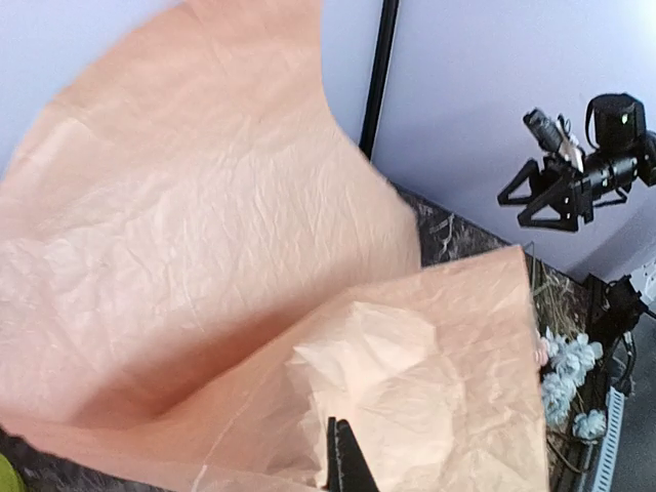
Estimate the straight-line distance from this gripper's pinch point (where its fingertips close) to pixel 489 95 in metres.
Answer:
0.849

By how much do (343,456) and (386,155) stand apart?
39.05 inches

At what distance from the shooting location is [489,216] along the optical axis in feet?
2.862

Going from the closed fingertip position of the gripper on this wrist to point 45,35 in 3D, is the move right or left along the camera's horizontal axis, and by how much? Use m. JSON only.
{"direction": "left", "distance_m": 0.303}

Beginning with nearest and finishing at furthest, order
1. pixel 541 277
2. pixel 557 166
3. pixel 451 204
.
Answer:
pixel 557 166
pixel 541 277
pixel 451 204

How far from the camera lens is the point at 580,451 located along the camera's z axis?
0.396m

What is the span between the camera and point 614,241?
65.7 centimetres

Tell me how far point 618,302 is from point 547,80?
495 millimetres

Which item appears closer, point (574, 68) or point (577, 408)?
point (577, 408)

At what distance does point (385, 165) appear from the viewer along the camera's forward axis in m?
1.010

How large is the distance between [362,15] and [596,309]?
87.4 centimetres

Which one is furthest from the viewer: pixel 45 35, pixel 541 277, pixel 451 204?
pixel 451 204

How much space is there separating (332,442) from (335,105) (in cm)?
81.9

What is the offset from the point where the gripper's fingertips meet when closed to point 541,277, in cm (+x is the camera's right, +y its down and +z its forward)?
(51.4, 1.5, 61.1)

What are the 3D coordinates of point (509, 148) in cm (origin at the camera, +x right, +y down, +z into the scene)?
(46.4, -24.2, 74.8)

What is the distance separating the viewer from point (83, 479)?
1.058 feet

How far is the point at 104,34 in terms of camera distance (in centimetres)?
31.3

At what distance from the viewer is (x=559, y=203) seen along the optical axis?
343 millimetres

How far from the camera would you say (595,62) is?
0.510 m

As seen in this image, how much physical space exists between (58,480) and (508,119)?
1091 millimetres

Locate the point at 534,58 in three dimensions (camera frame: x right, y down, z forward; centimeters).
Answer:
(47.6, -41.7, 60.0)

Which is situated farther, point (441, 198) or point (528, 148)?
point (441, 198)

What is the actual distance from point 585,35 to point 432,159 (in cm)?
52.4

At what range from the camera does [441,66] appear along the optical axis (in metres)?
0.753

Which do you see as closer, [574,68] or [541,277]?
[574,68]

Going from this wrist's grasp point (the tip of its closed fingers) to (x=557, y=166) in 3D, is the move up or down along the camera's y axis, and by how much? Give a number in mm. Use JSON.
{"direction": "up", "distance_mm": 155}

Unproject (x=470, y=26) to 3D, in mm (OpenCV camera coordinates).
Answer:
(352, -513, 652)
